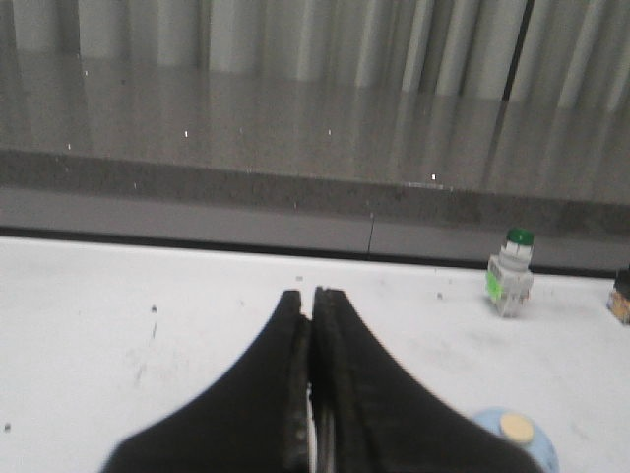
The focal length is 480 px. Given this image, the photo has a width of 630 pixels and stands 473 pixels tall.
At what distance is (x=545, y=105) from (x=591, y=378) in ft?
2.880

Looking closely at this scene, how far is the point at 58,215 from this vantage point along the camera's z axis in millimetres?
515

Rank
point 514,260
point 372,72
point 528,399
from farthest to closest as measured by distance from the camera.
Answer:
point 372,72, point 514,260, point 528,399

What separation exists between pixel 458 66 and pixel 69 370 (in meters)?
1.013

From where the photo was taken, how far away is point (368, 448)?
63 mm

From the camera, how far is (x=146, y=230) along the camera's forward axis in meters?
0.527

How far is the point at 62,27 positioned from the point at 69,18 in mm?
25

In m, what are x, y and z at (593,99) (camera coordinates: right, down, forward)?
(0.656, -0.273, 1.153)

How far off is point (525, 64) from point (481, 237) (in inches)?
28.53

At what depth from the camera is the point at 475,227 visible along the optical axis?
21.01 inches

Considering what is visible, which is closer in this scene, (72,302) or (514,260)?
(72,302)

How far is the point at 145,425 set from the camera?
31.2 cm

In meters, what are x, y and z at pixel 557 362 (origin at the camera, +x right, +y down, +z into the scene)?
(0.207, 0.126, 0.417)

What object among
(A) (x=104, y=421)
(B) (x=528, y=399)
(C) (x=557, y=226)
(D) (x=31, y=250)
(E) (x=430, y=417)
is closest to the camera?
(E) (x=430, y=417)

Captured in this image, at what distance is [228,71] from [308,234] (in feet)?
2.236

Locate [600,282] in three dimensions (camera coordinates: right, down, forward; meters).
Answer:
(0.331, 0.078, 0.565)

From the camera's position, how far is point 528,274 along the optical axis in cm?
45.4

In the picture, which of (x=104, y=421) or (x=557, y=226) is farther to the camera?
(x=557, y=226)

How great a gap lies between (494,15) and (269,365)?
1155mm

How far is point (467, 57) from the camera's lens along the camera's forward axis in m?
1.111

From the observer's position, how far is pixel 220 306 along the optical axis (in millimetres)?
440

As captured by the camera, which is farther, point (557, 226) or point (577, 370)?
point (557, 226)

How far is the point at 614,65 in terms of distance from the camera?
1114 mm
